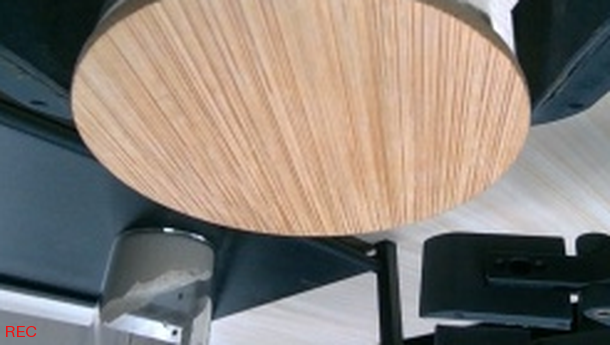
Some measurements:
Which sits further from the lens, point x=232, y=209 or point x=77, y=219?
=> Point x=77, y=219
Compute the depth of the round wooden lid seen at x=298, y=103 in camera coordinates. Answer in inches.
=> Approximately 2.9 inches
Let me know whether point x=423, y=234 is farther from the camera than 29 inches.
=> No
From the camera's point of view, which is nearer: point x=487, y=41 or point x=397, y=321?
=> Point x=487, y=41
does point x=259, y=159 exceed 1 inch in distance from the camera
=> Yes
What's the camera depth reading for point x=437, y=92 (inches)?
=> Approximately 2.8 inches
